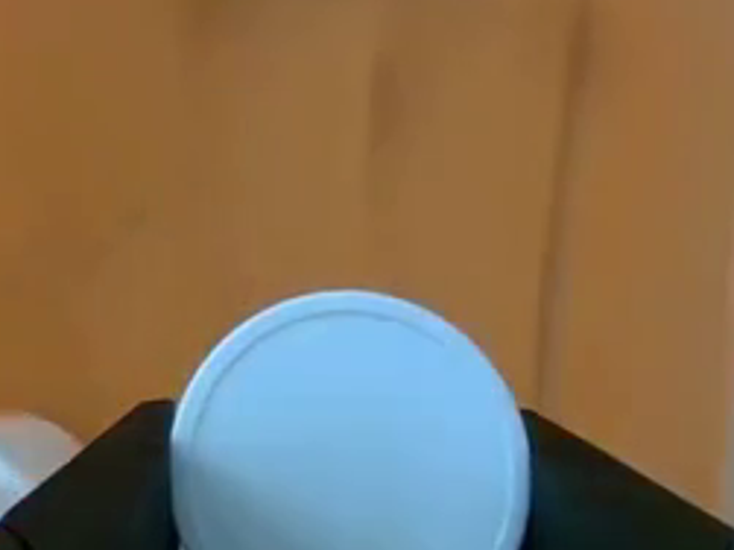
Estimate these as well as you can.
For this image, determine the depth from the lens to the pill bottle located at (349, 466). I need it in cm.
9.3 centimeters
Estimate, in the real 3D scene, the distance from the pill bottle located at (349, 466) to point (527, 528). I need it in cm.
1.8 centimeters
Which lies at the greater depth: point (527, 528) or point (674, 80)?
Point (674, 80)
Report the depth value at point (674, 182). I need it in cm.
23.0 centimeters
